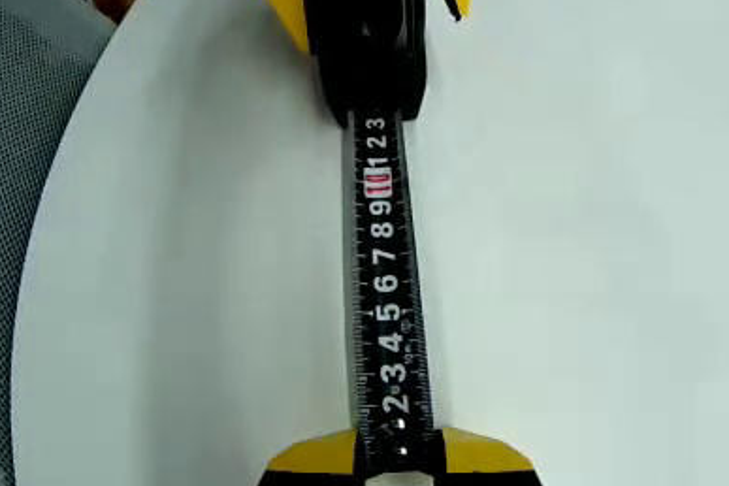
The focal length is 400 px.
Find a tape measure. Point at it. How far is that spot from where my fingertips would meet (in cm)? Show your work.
Where the fingertips would meet: pixel (415, 428), depth: about 12.5 cm
Tape measure: pixel (394, 421), depth: about 11.4 cm
Ahead = object depth - fingertip depth = 11.4 - 12.5 = -1.1 cm
Right of the fingertips: about -0.7 cm
Down from the fingertips: about -0.8 cm
Straight-line distance = sqrt(ahead^2 + right^2 + down^2) = sqrt((-1.1)^2 + (-0.7)^2 + (-0.8)^2) = 1.5 cm
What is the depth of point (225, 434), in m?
0.12
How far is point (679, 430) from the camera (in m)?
0.12
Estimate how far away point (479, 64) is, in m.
0.19
